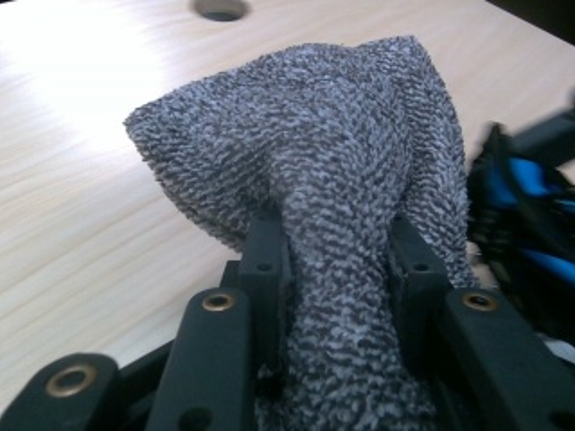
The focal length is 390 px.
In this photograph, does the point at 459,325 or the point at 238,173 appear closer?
the point at 459,325

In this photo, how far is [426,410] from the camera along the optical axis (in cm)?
6.9

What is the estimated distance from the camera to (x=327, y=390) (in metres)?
0.069

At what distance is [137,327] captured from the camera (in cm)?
16.9

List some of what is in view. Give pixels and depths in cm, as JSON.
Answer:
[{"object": "cloth", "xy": [331, 135], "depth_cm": 9.2}]

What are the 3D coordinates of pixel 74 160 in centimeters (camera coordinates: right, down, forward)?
(-11.9, -3.1, 21.7)

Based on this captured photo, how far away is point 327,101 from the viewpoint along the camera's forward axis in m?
0.097

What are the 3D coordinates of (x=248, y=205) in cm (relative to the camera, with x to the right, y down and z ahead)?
(-1.0, -0.3, 10.2)

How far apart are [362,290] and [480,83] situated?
0.985 ft

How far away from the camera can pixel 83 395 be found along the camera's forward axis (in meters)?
0.054

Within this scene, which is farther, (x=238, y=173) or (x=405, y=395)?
(x=238, y=173)

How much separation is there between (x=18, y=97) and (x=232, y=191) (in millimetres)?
216

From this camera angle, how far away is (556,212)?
0.394 ft

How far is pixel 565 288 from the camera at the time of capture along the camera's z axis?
0.110 m

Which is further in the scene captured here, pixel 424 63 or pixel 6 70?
pixel 6 70

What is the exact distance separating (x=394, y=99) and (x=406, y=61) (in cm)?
2.9

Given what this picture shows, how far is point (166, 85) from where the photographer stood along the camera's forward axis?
263 millimetres

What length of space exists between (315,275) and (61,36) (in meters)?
0.297
